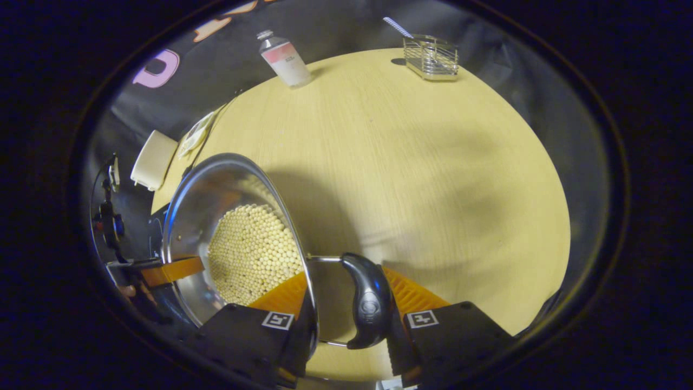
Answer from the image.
**Question:** camera to the spot at pixel (254, 215) distance pls
**Answer:** 20.1 centimeters.

**Question:** Which is closer: the spot at pixel (296, 216), the spot at pixel (421, 282)?
**Answer:** The spot at pixel (421, 282).

**Question:** Determine whether the spot at pixel (334, 210) is positioned at a distance of less than 8 centimeters from the camera. Answer yes or no.
**Answer:** No.

**Question:** What's the camera depth reading for the spot at pixel (235, 220)?
**Answer:** 20.6 centimeters.

